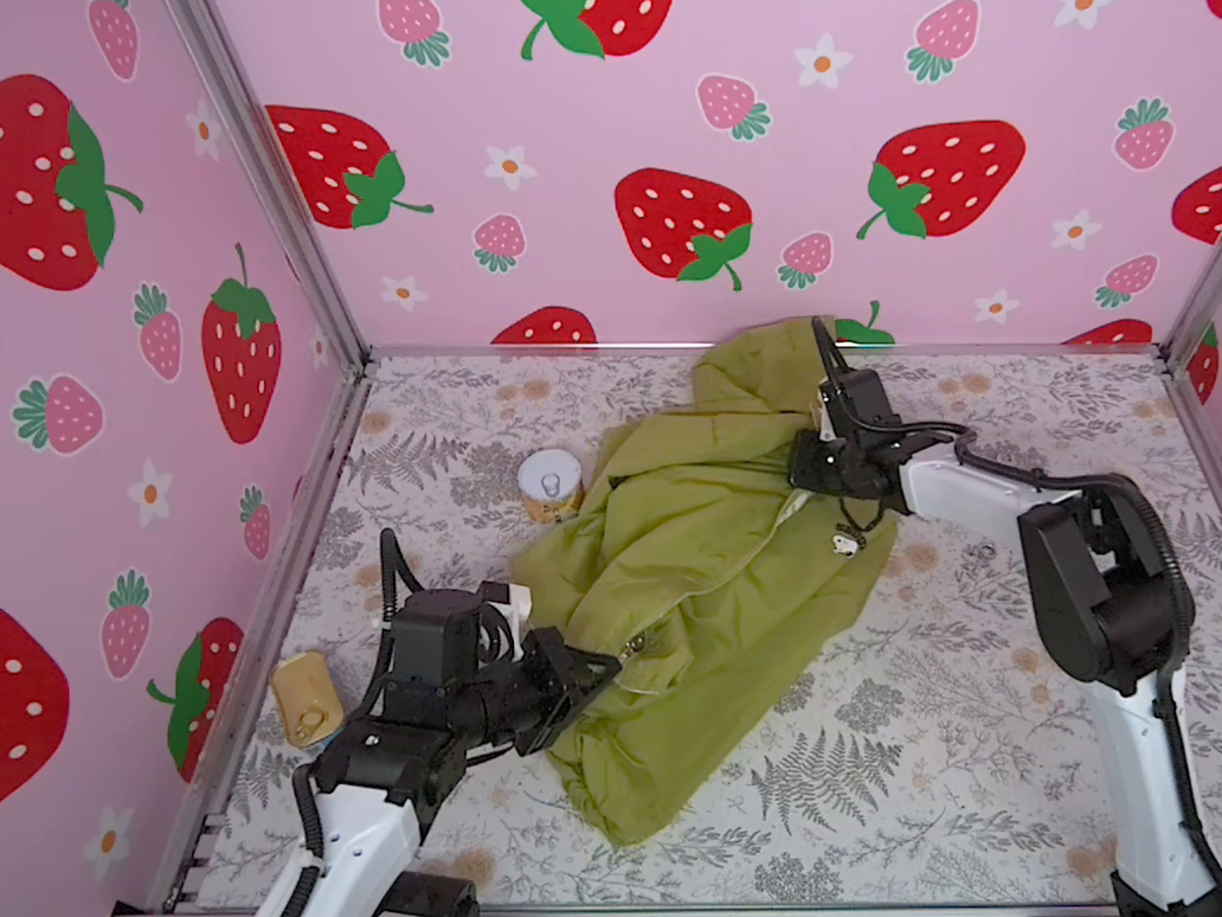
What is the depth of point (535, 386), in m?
1.207
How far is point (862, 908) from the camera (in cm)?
79.6
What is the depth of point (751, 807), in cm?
84.8
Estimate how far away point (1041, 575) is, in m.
0.615
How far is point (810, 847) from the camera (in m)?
0.825
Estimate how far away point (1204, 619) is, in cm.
97.5
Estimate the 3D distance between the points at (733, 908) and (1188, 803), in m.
0.406
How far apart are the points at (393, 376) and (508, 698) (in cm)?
66.4
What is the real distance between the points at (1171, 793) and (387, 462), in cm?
93.4
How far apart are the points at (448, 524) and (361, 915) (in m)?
0.583
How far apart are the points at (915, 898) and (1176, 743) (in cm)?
31.5
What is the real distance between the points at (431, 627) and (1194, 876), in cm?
59.5
